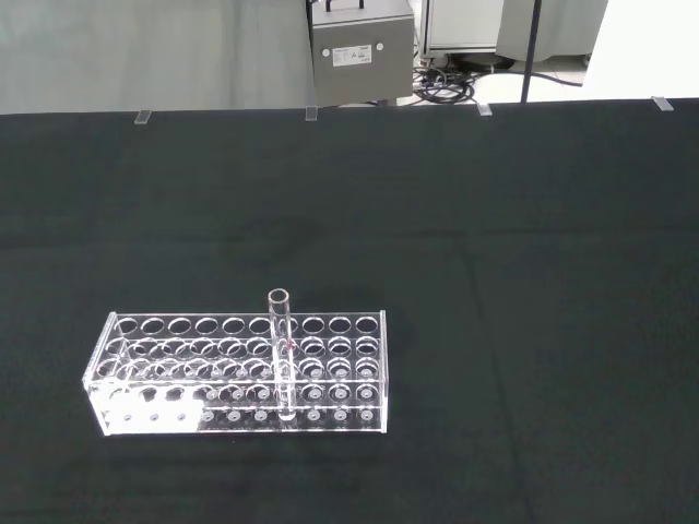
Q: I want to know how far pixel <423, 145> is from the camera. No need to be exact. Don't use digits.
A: Ninety-seven centimetres
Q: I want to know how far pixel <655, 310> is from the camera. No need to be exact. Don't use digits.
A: Seventy-one centimetres
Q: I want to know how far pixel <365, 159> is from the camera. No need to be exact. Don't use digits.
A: Ninety-four centimetres
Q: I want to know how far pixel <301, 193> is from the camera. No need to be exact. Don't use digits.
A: Eighty-eight centimetres
